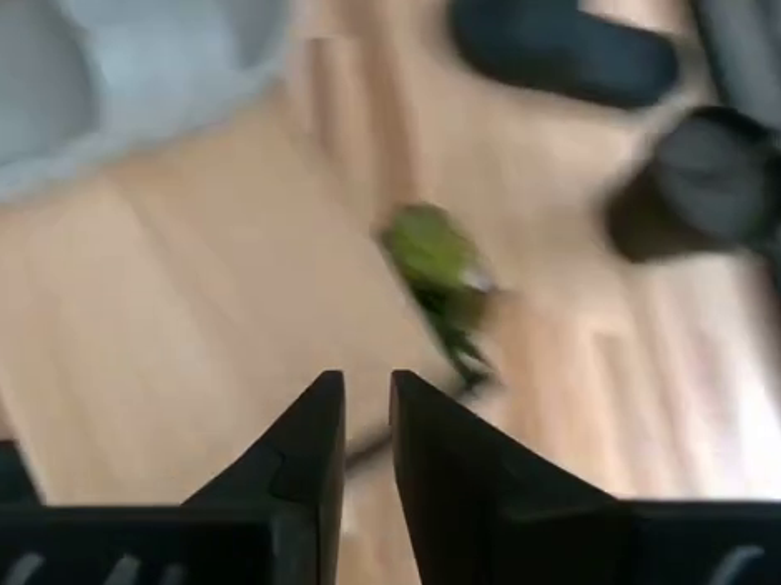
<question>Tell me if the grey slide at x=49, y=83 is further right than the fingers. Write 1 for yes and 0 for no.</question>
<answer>0</answer>
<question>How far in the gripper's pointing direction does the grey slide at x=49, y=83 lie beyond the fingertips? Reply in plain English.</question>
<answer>The along-axis distance from the fingertips to the grey slide at x=49, y=83 works out to 183 mm.</answer>
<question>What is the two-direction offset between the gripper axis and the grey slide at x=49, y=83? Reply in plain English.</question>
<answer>The in-plane displacement from the gripper axis to the grey slide at x=49, y=83 amounts to 143 mm left and 63 mm up.</answer>
